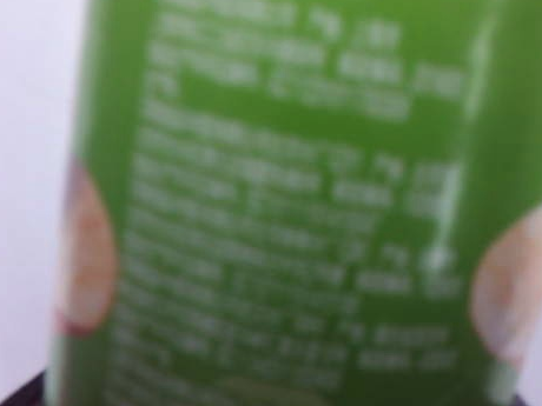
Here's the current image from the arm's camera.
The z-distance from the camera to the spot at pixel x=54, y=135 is 12 cm.
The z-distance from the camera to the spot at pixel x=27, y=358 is 14 cm.
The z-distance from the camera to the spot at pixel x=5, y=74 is 12 cm.
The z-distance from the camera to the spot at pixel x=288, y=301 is 4 cm.
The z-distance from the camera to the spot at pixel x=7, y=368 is 14 cm.
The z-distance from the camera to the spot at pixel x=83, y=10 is 11 cm.
